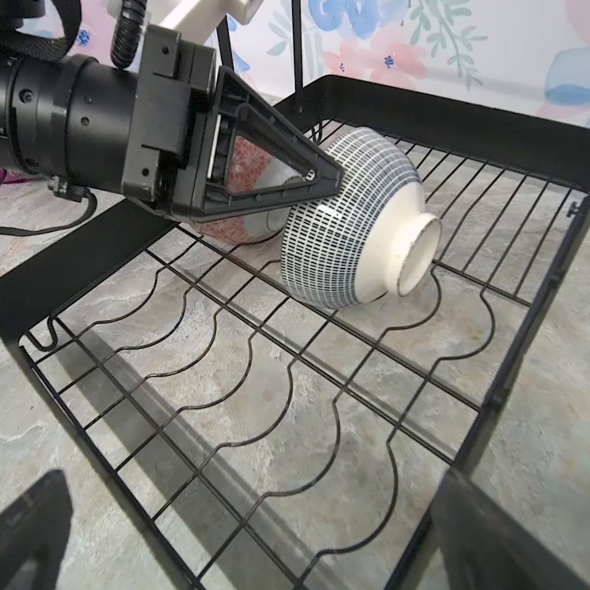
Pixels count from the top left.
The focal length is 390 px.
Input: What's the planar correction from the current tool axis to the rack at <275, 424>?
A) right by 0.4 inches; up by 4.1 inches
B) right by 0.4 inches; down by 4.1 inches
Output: B) right by 0.4 inches; down by 4.1 inches
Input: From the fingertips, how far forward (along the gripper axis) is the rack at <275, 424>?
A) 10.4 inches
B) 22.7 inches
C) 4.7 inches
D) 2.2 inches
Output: C) 4.7 inches
